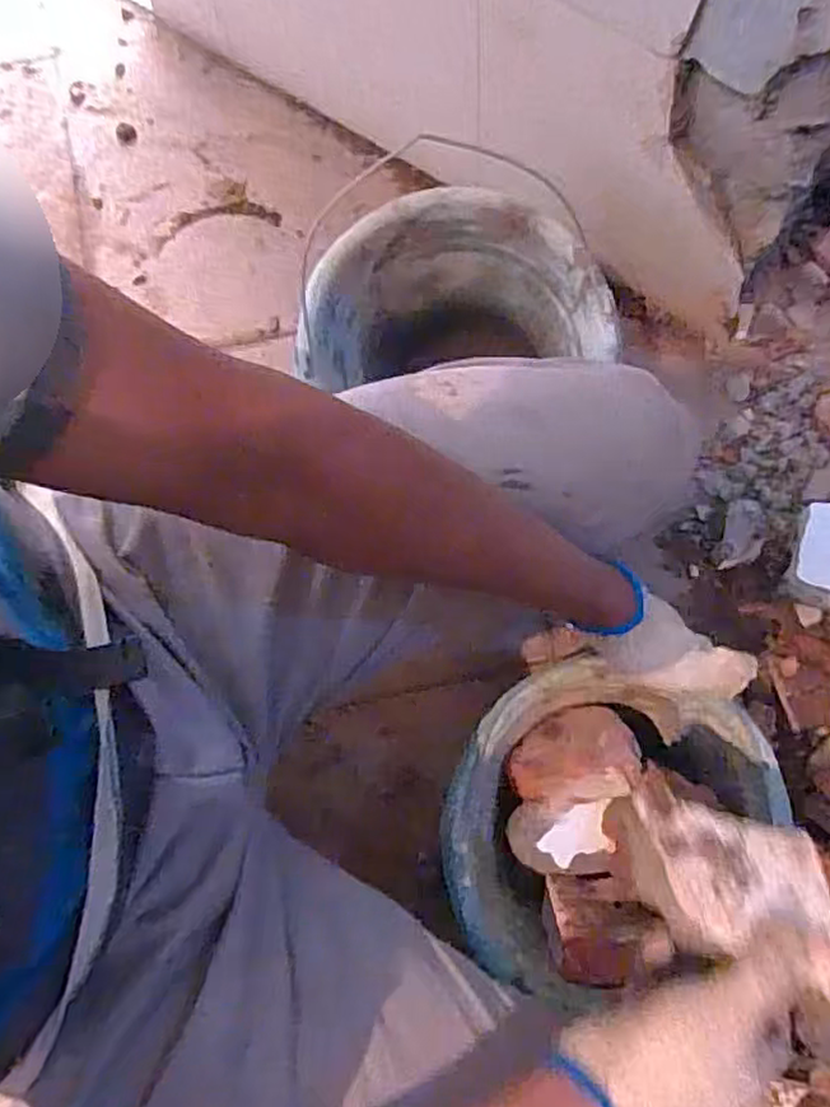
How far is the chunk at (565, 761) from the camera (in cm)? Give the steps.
Edge pixels: (506, 759), (641, 759)
Physical size ≈ 11.3 cm
Size in pixels = 641 − 506 = 135 px
Focal length ≈ 760 px
Distance = focal length × physical size / size in pixels = 760 × 11.3 / 135 = 63.6 cm
